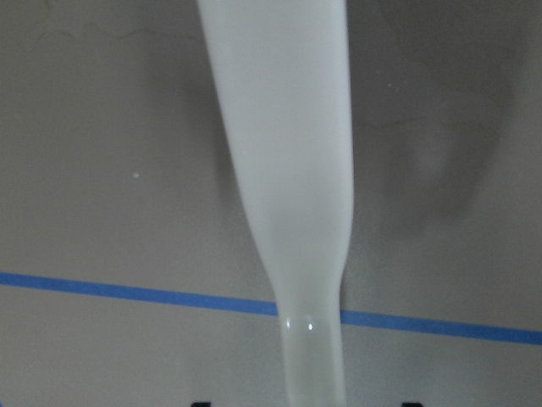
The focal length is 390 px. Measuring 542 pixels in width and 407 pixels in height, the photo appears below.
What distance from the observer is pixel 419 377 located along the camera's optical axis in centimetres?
23.6

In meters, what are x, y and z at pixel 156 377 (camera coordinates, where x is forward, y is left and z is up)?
(0.270, 0.080, -0.121)

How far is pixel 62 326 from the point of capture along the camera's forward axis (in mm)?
257

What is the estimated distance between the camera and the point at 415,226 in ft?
0.619

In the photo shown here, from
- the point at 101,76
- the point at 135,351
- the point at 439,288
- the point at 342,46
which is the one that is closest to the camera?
the point at 342,46

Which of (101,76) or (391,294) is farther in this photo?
(391,294)

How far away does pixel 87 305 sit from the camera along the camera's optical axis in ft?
0.803

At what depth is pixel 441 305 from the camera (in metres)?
0.209

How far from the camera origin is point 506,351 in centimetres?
21.8

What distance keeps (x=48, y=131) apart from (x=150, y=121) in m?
0.053

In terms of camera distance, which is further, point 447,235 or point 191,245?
point 191,245

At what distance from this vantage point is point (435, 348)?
0.223m

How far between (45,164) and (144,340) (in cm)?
12.5

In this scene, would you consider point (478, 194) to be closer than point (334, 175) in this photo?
No

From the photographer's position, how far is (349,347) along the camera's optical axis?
9.10 inches

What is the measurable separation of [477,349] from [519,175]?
10.7cm

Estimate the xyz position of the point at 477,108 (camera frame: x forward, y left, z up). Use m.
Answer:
(0.159, -0.084, 0.038)

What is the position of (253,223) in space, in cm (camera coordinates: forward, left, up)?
(16.6, 0.8, -0.9)

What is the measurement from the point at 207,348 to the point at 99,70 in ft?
0.565

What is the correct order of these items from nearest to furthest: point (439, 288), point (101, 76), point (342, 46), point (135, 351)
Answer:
point (342, 46) < point (101, 76) < point (439, 288) < point (135, 351)

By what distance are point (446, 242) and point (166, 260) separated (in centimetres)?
14.8

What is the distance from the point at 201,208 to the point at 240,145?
0.183 feet

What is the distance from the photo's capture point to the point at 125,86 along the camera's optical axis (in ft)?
0.571
